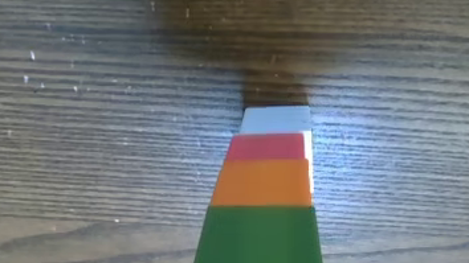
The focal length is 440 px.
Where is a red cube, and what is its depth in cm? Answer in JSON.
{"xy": [269, 147], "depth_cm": 13.6}
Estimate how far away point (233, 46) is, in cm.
16.6
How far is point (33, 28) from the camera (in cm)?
16.6
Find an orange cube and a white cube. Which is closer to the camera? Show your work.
Orange cube: pixel (262, 183), depth: about 11.6 cm
White cube: pixel (278, 119), depth: about 16.3 cm
Depths: 11.6 < 16.3
Closer: orange cube
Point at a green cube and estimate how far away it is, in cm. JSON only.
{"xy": [256, 249], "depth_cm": 9.3}
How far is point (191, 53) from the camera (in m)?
0.168
